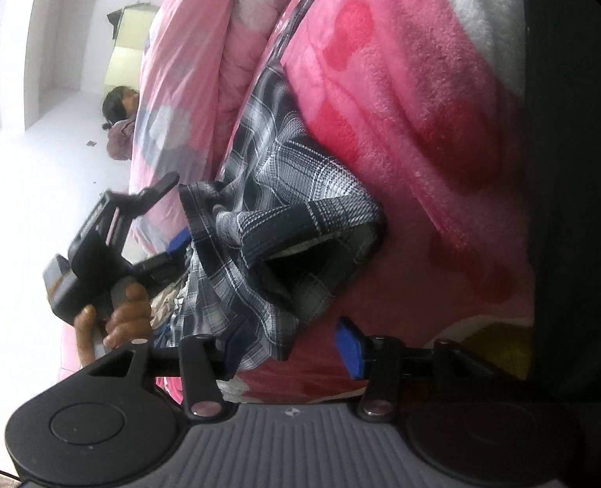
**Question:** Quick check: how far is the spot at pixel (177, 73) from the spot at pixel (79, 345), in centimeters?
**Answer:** around 64.4 cm

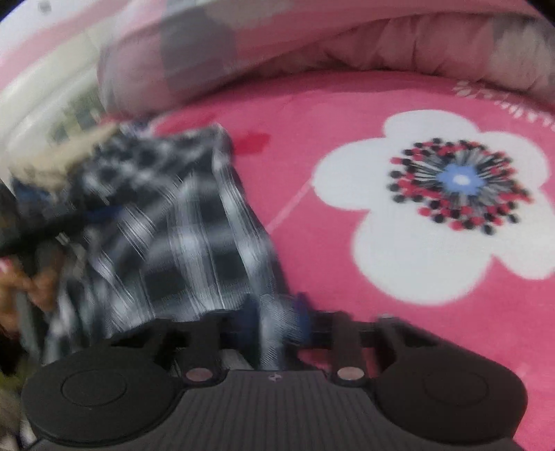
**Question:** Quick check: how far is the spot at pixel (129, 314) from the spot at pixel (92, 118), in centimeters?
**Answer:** around 82.3 cm

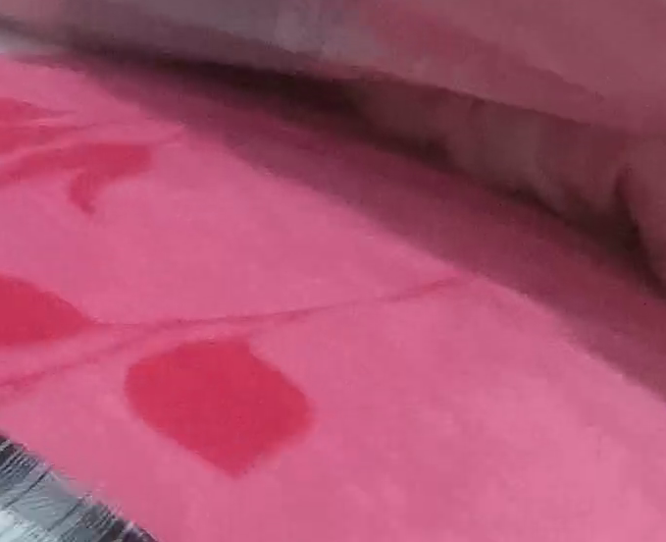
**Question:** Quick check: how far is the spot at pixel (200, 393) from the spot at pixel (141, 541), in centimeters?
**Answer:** around 5.5 cm

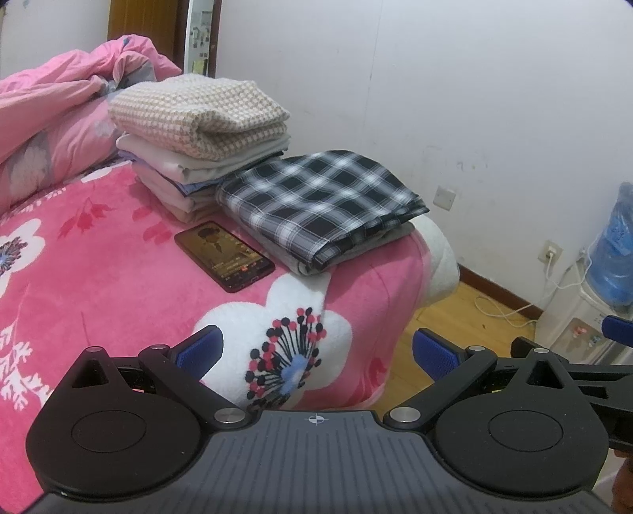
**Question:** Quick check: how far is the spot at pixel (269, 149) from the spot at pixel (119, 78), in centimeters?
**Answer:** around 59.8 cm

